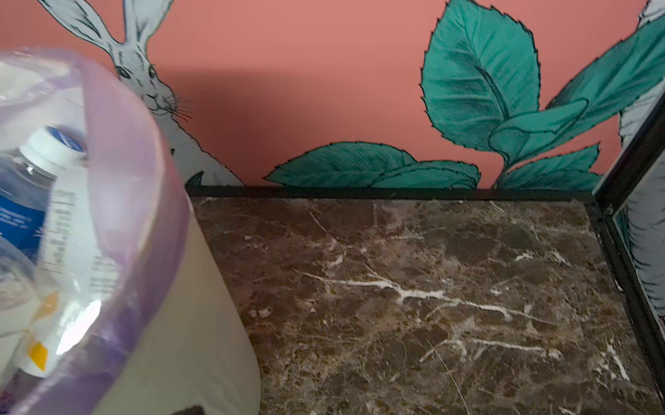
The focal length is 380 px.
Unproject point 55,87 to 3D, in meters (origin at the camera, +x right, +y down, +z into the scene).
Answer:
(-0.176, -0.073, 0.277)

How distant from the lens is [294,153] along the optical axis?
0.577 m

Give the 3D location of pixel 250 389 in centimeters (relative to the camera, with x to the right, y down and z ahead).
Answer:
(-7.4, 16.2, 37.5)

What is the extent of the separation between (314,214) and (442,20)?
290mm

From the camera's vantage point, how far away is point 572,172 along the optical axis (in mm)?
545

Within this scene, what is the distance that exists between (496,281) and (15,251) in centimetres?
46.1

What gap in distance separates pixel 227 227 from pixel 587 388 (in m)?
0.485

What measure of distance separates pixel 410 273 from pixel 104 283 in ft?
1.243

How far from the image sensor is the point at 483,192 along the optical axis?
1.888 feet

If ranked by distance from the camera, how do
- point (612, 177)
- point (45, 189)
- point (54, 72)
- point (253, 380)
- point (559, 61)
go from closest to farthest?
point (54, 72) → point (45, 189) → point (253, 380) → point (559, 61) → point (612, 177)

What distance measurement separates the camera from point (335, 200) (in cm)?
57.0

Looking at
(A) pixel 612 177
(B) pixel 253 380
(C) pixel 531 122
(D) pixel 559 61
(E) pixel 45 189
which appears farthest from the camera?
(A) pixel 612 177

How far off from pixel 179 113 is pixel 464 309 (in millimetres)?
443

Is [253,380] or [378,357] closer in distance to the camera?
[253,380]

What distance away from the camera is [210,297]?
27.1 cm

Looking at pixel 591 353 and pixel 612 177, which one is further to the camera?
pixel 612 177

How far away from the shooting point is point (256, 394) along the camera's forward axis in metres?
0.403

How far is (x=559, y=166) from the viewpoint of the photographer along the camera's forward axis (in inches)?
21.29

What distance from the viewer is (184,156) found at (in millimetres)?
601

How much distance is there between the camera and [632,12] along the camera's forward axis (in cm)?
37.5

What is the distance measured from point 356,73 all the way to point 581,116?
0.309 m

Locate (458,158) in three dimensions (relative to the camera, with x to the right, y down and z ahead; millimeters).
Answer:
(190, -68, 551)

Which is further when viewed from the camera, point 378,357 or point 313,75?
point 313,75
